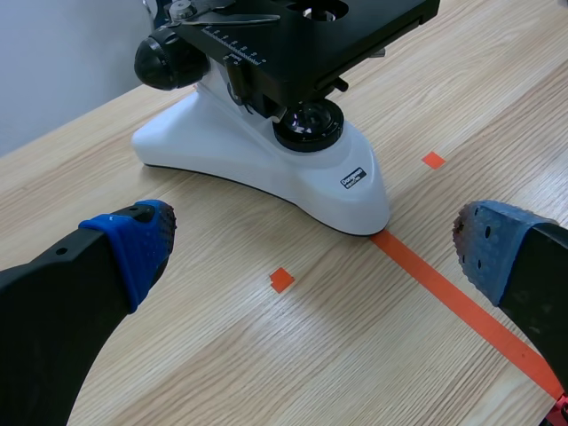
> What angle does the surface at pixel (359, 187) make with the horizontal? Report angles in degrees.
22 degrees
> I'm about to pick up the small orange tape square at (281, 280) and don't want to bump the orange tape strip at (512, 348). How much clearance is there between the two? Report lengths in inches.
3.3 in
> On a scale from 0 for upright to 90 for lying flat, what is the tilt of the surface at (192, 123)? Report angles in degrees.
75 degrees
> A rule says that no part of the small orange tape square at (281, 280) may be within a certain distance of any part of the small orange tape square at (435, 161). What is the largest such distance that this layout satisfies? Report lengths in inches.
7.8 in
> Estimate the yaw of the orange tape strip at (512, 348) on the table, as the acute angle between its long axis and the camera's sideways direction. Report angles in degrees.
51 degrees
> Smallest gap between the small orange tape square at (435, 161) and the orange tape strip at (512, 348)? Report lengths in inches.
4.0 in
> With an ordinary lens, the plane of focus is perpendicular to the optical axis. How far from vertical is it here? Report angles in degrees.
54 degrees
